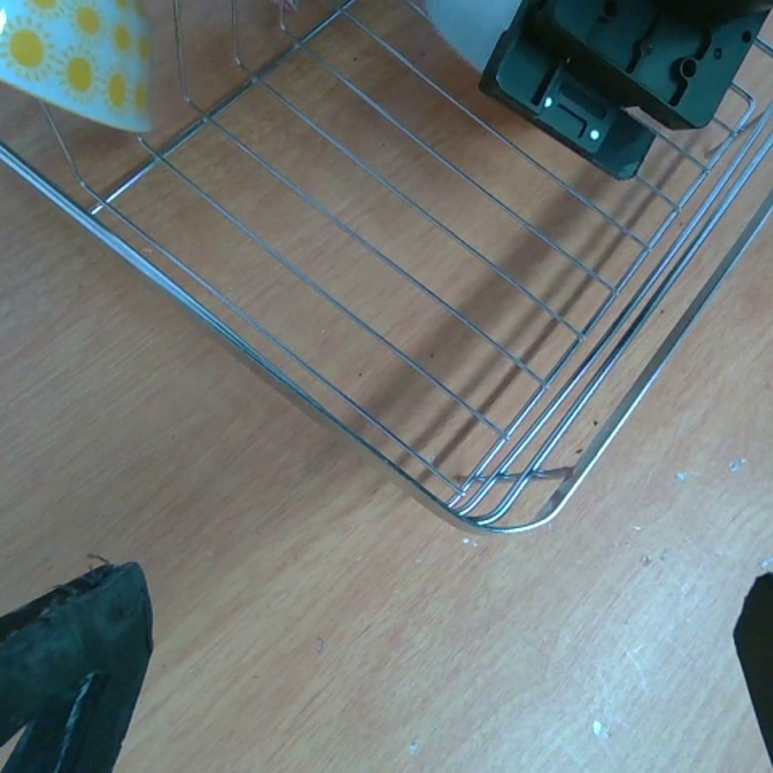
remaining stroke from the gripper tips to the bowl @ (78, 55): 159 millimetres.
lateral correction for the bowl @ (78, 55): Left.
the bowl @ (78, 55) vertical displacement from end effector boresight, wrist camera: Up by 79 millimetres.
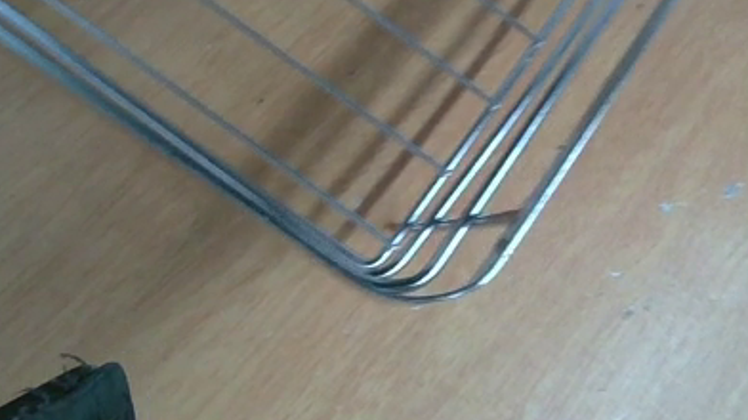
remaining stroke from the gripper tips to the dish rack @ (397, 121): 178 millimetres.
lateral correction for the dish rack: Left.
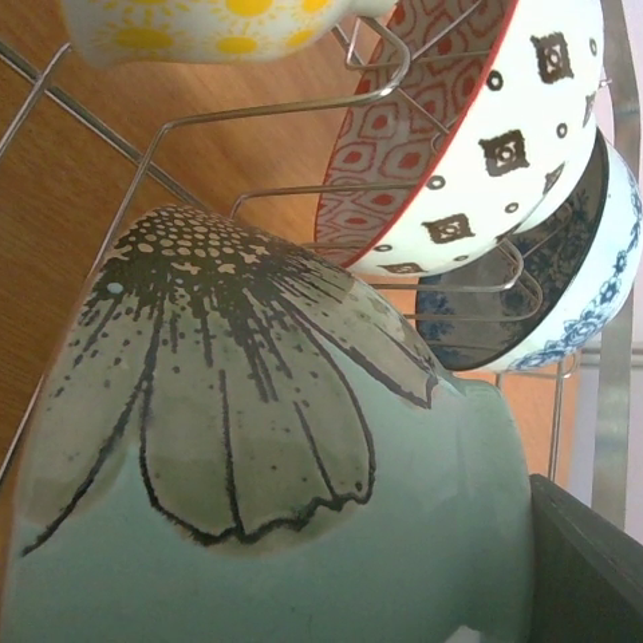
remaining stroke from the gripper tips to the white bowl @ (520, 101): 52 millimetres.
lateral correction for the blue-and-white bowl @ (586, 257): Right.
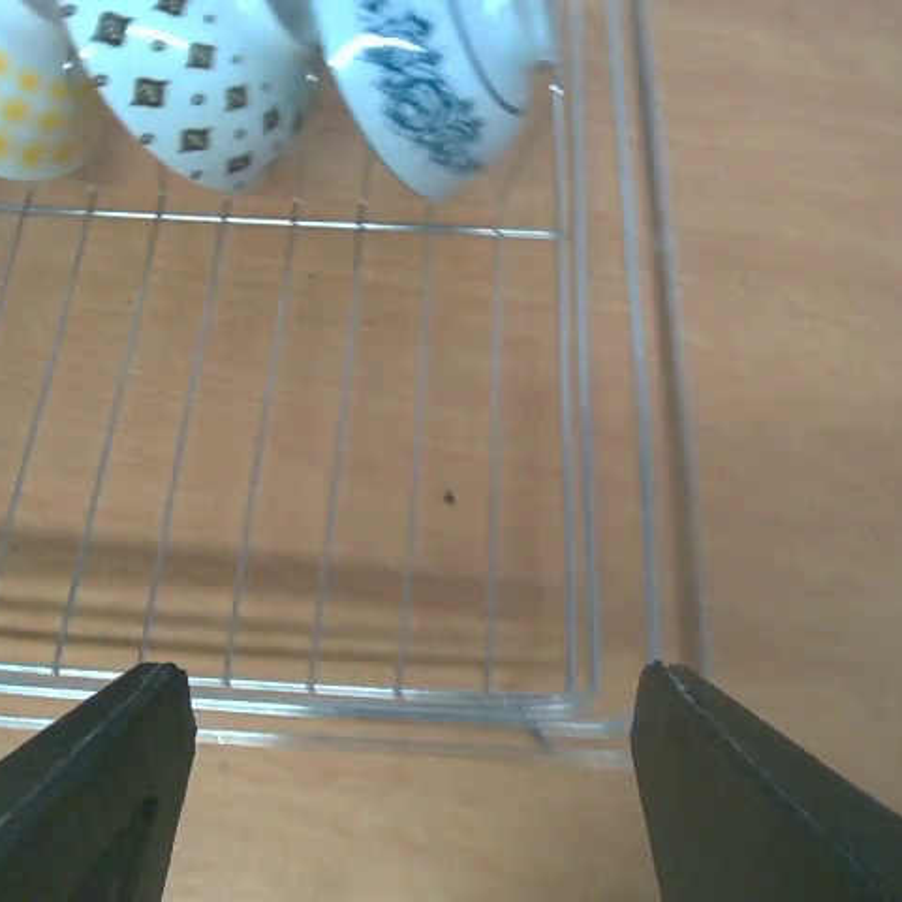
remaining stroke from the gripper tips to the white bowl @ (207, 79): 220 millimetres.
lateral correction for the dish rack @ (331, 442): Left.
